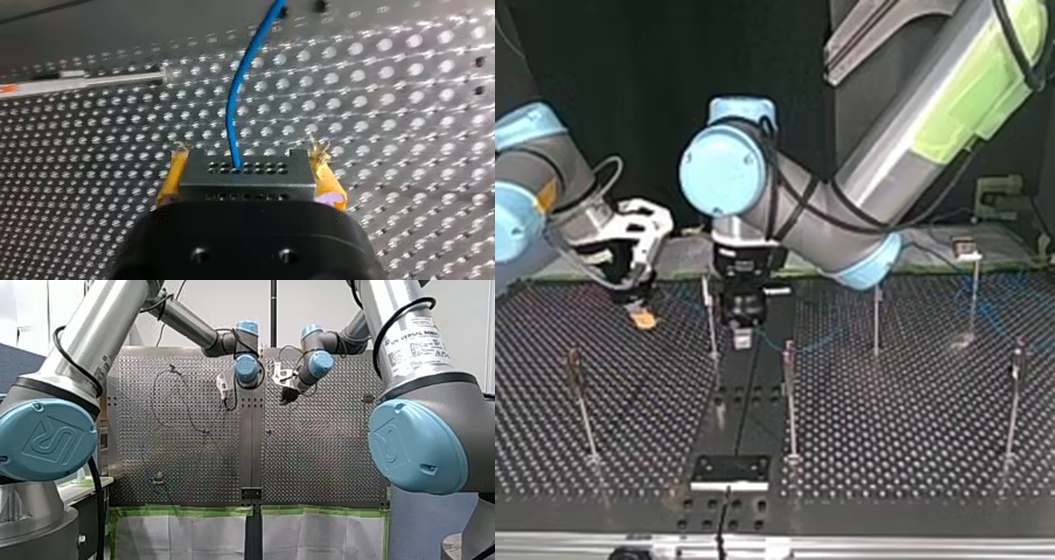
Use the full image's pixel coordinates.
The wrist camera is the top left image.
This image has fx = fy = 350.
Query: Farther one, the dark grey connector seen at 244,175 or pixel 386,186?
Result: Pixel 386,186
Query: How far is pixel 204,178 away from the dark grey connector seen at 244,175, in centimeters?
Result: 1.2 cm
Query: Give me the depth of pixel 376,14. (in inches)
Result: 10.0 in
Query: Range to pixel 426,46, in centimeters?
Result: 24.8 cm
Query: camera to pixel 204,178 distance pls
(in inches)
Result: 4.3 in
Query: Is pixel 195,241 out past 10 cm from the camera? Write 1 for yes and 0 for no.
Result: 0
